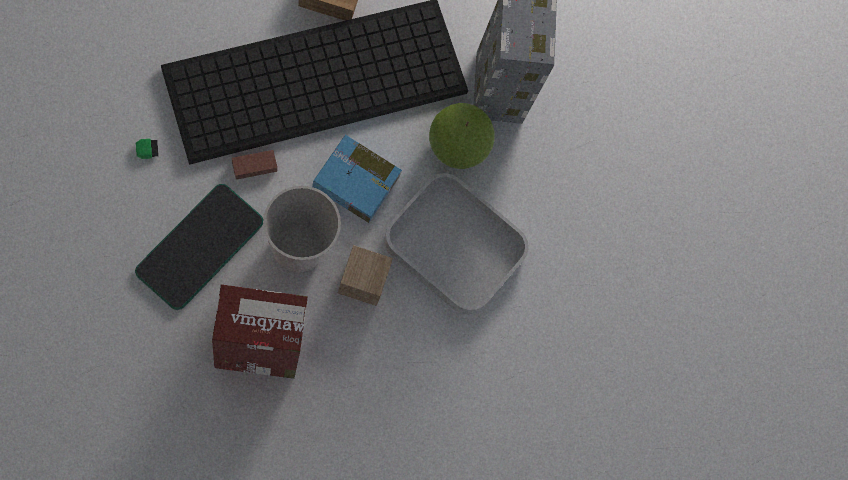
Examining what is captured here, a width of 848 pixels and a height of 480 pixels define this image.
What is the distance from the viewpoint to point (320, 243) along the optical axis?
1.688m

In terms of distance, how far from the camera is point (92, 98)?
67.17 inches

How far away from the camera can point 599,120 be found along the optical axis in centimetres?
178.3

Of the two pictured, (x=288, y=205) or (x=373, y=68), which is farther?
(x=373, y=68)

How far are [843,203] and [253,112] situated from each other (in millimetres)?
756

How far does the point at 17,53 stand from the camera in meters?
1.710

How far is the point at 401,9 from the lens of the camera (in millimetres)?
1775

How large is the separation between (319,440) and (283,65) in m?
0.462

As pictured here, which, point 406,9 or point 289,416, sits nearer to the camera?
point 289,416

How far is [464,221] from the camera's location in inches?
67.72

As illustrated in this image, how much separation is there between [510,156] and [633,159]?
0.158 meters

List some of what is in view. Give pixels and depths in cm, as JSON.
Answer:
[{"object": "tray", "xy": [456, 243], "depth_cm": 171.1}, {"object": "phone", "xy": [199, 246], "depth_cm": 166.4}]

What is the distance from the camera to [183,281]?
64.97 inches

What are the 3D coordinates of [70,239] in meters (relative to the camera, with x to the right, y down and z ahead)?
(-0.417, -0.001, 1.655)

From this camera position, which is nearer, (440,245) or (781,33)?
(440,245)

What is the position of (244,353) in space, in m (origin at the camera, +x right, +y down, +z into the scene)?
(-0.196, 0.124, 1.532)

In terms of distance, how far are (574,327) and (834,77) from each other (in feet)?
1.633

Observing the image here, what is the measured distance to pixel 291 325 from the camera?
58.92 inches
